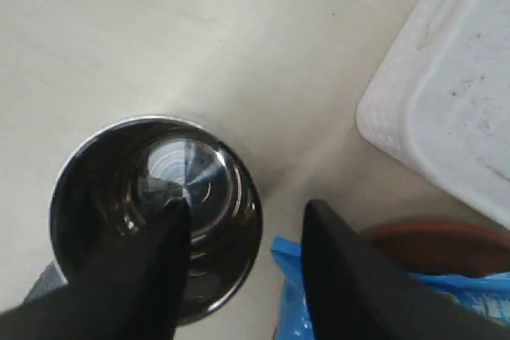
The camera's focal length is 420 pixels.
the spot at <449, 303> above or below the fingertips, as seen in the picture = Below.
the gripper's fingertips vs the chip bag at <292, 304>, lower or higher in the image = Higher.
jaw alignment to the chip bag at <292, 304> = 0.023 meters to the right, 0.063 meters down.
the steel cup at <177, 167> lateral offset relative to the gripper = 0.027 meters to the left.
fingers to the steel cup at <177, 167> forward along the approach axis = 0.074 meters.
